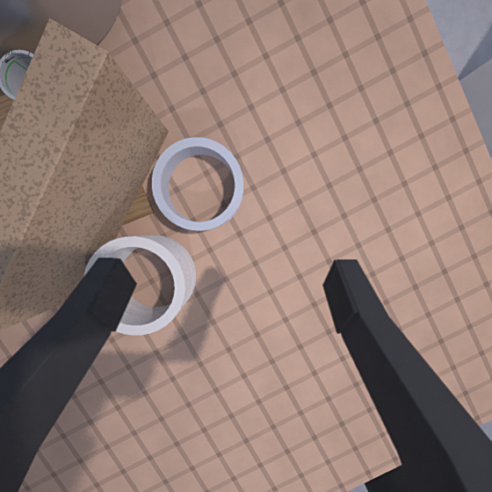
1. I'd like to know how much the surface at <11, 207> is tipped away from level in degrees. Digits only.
0
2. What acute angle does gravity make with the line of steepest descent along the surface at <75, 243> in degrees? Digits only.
0
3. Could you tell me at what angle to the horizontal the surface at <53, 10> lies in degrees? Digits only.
73
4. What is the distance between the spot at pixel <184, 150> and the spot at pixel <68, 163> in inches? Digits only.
4.0
